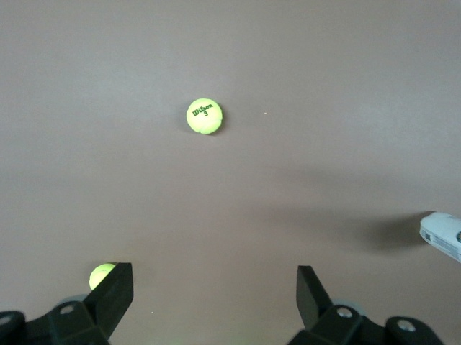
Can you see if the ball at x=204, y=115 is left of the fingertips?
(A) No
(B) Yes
(B) Yes
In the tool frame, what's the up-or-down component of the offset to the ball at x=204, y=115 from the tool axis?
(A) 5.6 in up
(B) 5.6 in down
(A) 5.6 in up
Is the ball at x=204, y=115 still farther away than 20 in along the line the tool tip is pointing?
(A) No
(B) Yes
(A) No
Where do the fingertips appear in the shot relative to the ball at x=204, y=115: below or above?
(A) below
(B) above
(A) below
